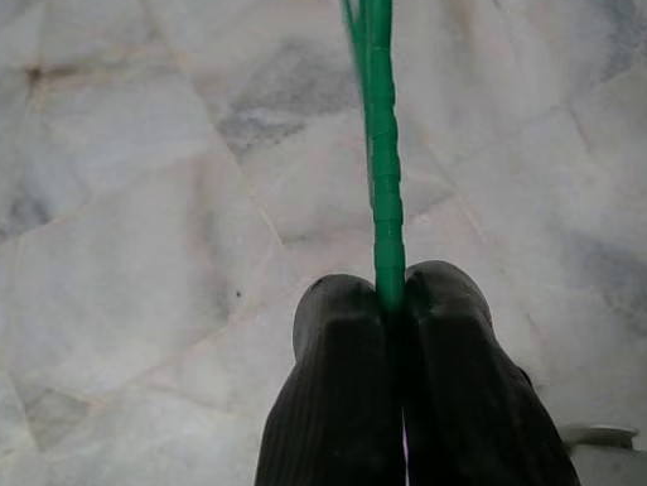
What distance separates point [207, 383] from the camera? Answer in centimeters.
71 cm

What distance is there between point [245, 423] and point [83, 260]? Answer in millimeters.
362 mm

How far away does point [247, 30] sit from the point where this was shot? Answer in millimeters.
822 mm

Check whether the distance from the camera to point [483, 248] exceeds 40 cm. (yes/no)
Yes

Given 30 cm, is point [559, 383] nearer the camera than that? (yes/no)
No

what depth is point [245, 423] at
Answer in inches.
27 in

